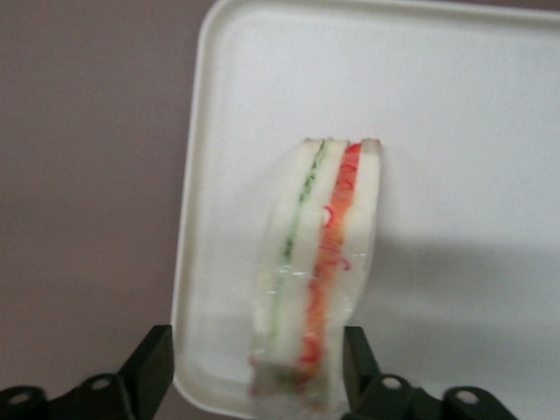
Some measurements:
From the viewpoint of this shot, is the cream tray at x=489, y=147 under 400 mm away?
Yes

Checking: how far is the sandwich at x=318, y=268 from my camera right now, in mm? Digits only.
164

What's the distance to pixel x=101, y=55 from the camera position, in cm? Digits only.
25.7

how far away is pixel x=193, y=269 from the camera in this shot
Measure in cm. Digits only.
26.1

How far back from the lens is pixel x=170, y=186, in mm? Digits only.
259

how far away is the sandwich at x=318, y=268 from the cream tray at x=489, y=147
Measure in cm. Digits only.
13.7

